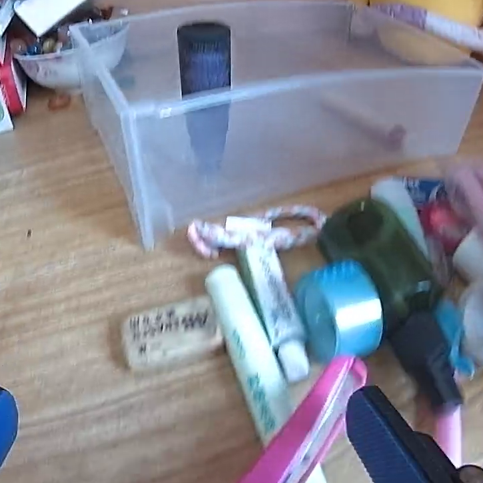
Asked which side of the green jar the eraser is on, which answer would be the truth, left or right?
left
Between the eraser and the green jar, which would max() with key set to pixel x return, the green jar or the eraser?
the green jar
